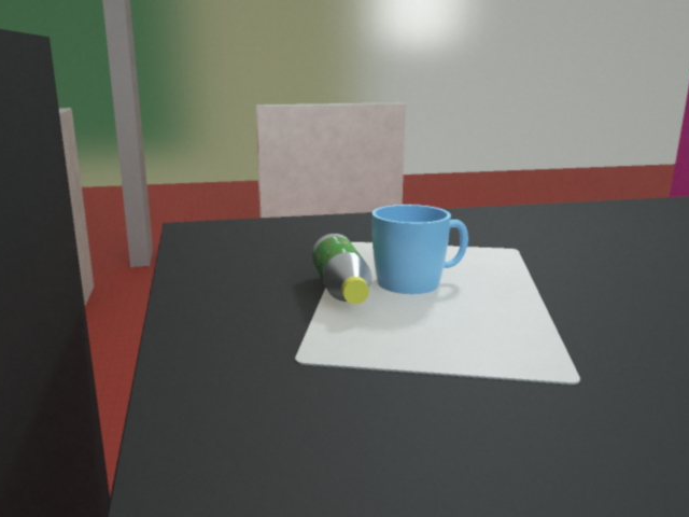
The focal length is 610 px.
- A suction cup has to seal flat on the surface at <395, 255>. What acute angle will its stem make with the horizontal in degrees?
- About 4°
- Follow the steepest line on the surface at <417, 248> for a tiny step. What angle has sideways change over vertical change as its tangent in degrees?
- About 3°
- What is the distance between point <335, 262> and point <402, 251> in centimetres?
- About 8.6cm
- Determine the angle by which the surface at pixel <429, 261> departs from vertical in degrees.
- About 5°
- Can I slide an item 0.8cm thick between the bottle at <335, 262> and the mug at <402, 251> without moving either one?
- Yes
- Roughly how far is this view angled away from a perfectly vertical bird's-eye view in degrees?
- About 72°
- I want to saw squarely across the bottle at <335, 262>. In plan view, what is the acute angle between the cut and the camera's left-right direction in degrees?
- About 12°
